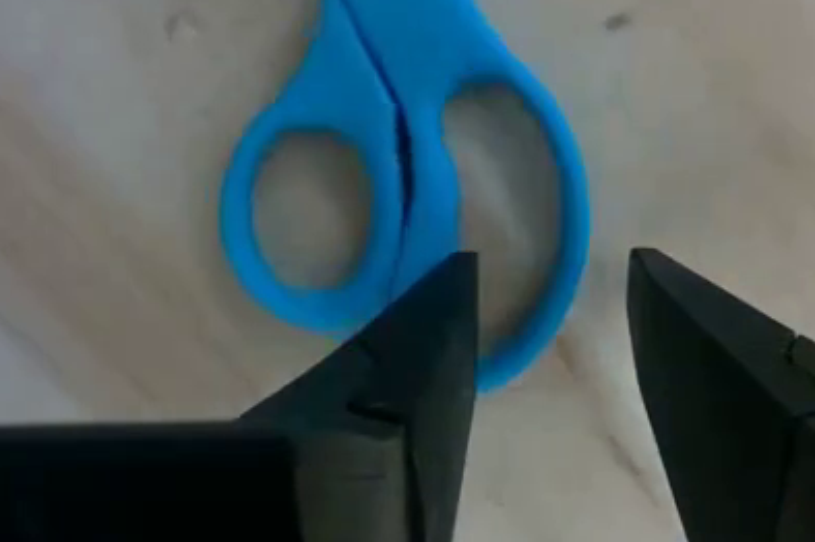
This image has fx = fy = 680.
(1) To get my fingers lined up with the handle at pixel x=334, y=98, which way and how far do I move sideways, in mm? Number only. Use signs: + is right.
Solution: -37
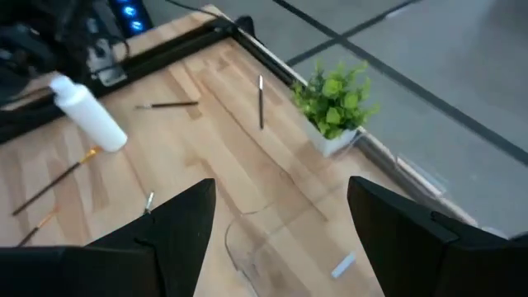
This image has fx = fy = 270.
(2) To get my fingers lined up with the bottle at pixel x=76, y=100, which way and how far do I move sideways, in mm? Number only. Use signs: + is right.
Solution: -303
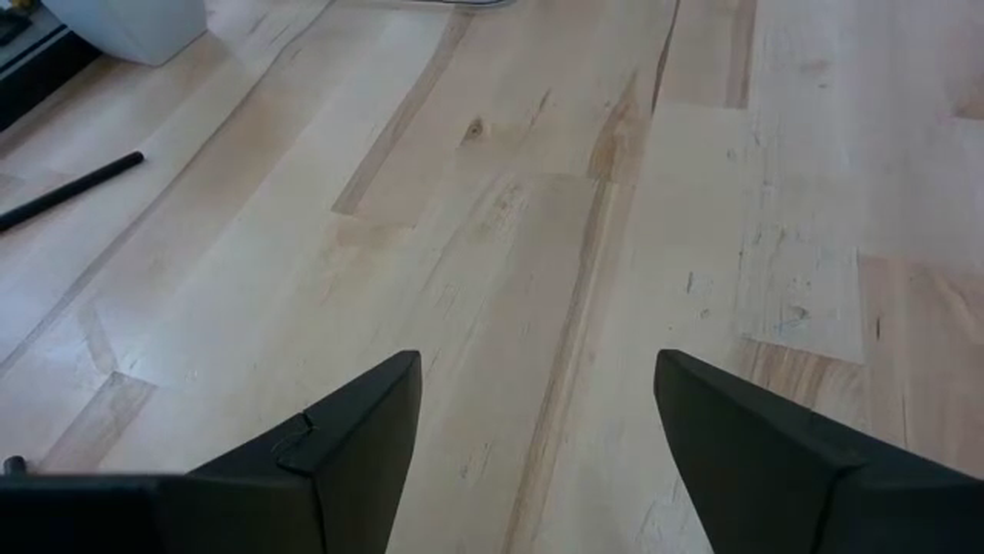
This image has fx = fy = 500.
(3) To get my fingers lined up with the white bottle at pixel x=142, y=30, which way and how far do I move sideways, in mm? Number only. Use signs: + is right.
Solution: -228
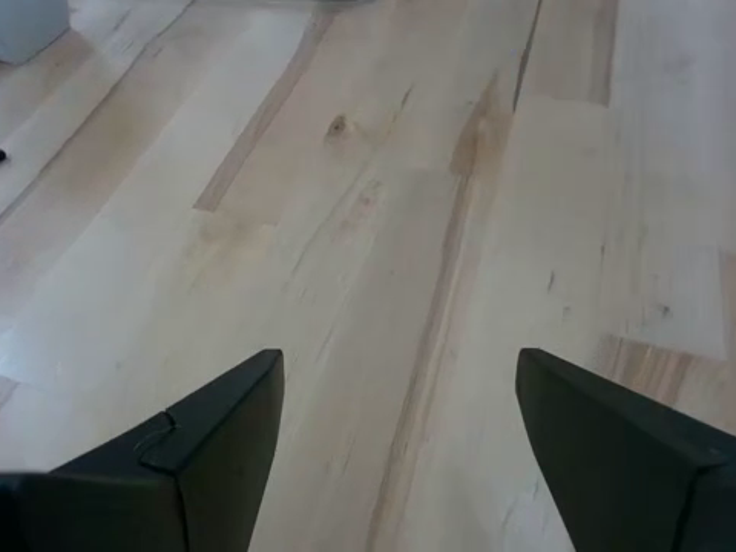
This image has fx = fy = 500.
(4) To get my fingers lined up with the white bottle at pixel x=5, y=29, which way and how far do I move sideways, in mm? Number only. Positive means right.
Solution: -221
